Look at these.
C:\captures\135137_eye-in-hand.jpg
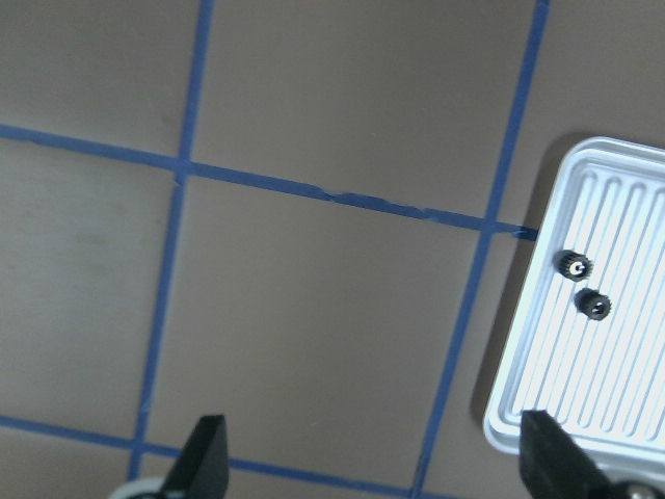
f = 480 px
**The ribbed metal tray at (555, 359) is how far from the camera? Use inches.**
It's roughly 15.5 inches from the lens.

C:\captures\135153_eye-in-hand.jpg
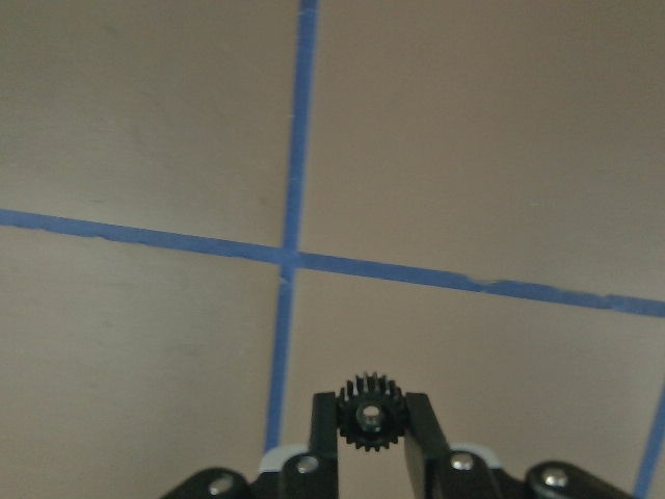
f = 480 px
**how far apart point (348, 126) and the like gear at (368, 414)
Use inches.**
Roughly 6.8 inches.

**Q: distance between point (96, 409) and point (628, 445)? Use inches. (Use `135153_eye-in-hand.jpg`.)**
Estimated: 13.5 inches.

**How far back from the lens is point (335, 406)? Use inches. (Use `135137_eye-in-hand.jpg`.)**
Estimated at 15.9 inches.

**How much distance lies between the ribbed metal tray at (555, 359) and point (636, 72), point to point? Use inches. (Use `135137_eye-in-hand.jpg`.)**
Looks like 8.9 inches.

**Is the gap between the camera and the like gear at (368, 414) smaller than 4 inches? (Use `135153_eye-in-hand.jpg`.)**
No

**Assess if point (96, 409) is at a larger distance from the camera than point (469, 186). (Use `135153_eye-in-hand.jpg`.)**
Yes

